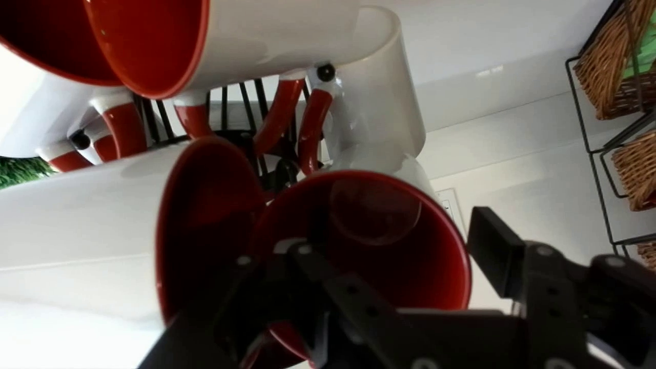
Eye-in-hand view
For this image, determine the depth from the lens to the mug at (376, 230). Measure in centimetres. Approximately 20.9 centimetres.
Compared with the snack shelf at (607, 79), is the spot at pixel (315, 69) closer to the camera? Yep
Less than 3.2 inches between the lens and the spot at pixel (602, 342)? Nope
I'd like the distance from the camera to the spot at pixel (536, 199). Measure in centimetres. Roughly 75.0 centimetres from the viewpoint.
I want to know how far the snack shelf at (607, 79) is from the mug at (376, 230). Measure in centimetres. approx 51.7 centimetres
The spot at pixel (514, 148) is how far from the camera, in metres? Estimated at 0.770 metres.
